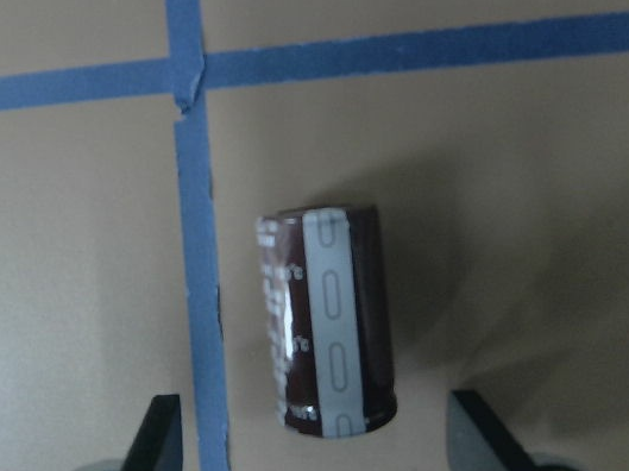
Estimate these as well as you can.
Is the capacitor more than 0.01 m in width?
yep
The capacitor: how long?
I make the capacitor about 0.051 m.
